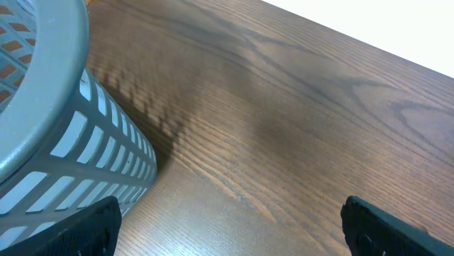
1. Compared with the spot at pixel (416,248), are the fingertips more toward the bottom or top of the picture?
The fingertips are closer to the top edge than the spot at pixel (416,248).
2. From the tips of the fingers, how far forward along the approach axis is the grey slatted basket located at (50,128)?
Depth-wise, along the approach, the grey slatted basket located at (50,128) lies in front of the fingers by 1.8 cm.
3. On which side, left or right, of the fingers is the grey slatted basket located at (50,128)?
In this image, the grey slatted basket located at (50,128) sits on the gripper's left.
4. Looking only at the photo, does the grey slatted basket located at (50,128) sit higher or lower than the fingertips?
In the photo, the grey slatted basket located at (50,128) appears higher than the fingertips.
